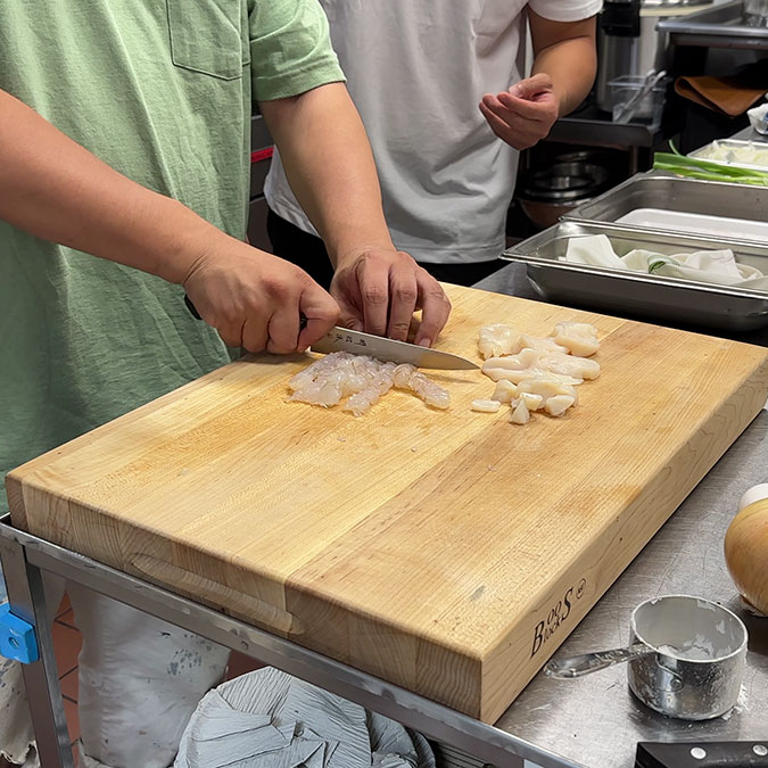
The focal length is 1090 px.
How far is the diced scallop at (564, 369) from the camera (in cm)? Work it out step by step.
Edge pixels: (537, 361), (600, 373)
Real span ~ 6.7 cm
Apparent span = sqrt((600 - 537)**2 + (373 - 361)**2) = 64 px
Distance = focal length * real span / apparent span = 1090 * 6.7 / 64 = 114.1 cm
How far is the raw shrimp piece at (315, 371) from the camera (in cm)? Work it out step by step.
Edge pixels: (288, 387), (347, 354)
Real span ~ 7.1 cm
Apparent span = sqrt((347 - 288)**2 + (387 - 354)**2) = 68 px
Distance = focal length * real span / apparent span = 1090 * 7.1 / 68 = 113.8 cm
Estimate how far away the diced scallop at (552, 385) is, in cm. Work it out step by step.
Edge pixels: (517, 382), (576, 394)
Real span ~ 5.9 cm
Apparent span = sqrt((576 - 517)**2 + (394 - 382)**2) = 60 px
Distance = focal length * real span / apparent span = 1090 * 5.9 / 60 = 107.2 cm
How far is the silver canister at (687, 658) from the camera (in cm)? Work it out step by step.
Edge pixels: (687, 595), (687, 720)
Real span ~ 8.8 cm
Apparent span = 720 - 595 = 125 px
Distance = focal length * real span / apparent span = 1090 * 8.8 / 125 = 76.7 cm
